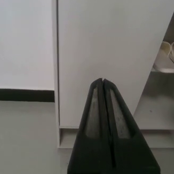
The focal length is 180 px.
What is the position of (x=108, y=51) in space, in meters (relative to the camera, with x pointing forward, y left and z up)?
(0.368, -0.045, 0.075)

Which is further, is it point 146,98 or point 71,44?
point 146,98

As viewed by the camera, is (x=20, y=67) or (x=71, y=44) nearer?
(x=71, y=44)

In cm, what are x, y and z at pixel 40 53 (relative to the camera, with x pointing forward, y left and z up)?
(63.2, 16.7, 12.0)

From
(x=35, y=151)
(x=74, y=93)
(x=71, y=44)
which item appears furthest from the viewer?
(x=35, y=151)

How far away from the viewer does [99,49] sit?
363 millimetres

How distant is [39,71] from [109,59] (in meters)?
0.38

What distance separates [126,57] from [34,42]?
0.36 m

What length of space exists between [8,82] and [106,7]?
53.9 centimetres

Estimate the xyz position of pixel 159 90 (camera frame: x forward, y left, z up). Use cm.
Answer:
(71.8, -29.8, -1.4)

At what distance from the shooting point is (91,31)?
33.7cm

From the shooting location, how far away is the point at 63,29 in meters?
0.33

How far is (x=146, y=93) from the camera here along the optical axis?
2.298 ft

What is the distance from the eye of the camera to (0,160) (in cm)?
56.4

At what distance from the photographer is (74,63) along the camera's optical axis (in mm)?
377

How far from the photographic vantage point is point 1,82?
0.70 metres

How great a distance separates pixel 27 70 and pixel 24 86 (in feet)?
0.26

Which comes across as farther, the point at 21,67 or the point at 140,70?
the point at 21,67

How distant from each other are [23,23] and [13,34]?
0.06 m

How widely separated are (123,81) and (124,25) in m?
0.14

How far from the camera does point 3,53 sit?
624mm

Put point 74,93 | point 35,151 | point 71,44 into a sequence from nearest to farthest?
1. point 71,44
2. point 74,93
3. point 35,151

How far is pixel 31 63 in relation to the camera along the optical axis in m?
0.66
